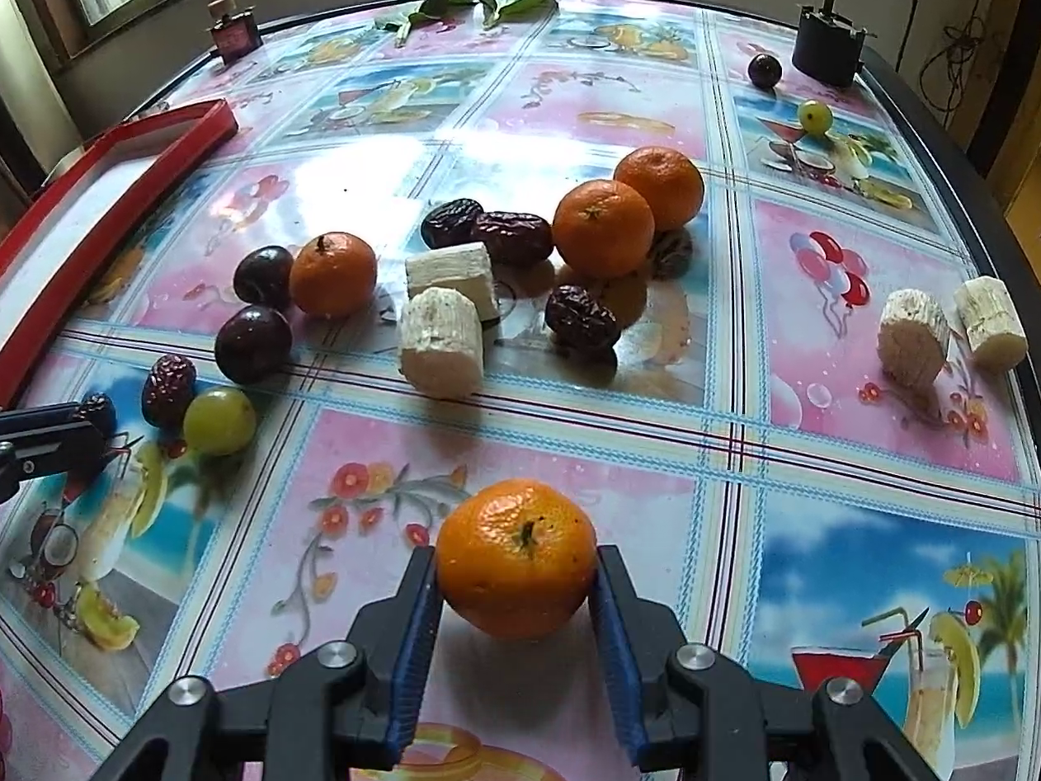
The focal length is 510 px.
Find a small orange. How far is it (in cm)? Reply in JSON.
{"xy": [516, 556], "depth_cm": 9.8}
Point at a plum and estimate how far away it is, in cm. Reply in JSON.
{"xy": [764, 69], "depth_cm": 25.7}
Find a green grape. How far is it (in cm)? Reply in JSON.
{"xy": [219, 421], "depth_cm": 14.6}
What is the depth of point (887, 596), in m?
0.117
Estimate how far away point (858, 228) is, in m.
0.192
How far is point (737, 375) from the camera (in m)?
0.157
